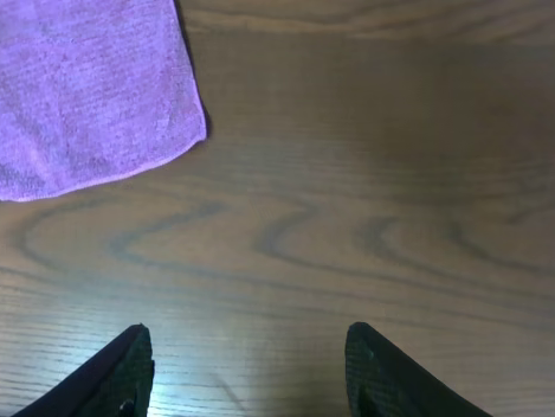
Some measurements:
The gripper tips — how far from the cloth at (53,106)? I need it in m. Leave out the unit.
0.377
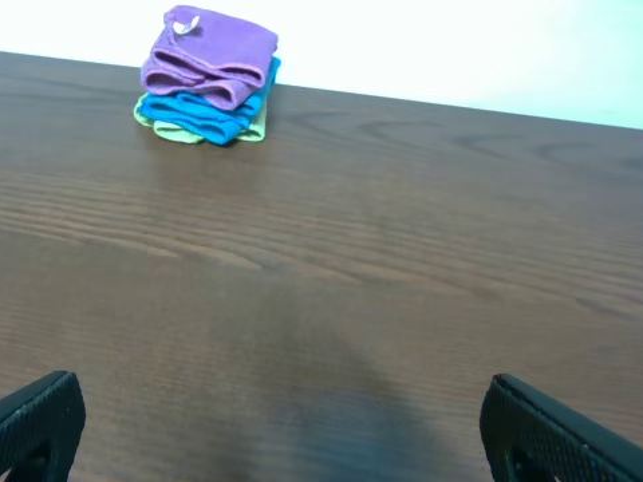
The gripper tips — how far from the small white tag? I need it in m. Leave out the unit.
0.400
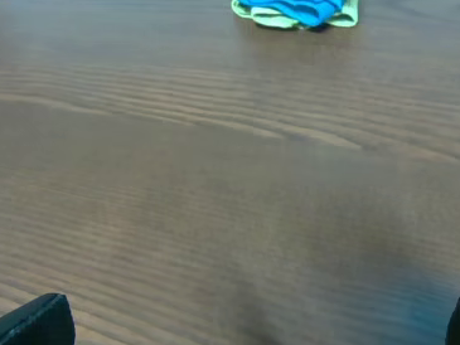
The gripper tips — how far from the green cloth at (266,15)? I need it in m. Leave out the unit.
0.396
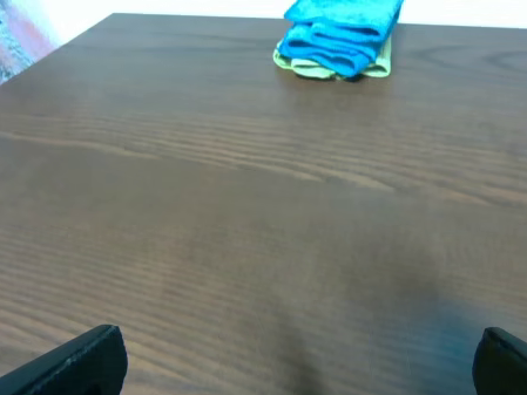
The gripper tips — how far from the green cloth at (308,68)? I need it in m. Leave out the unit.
0.395
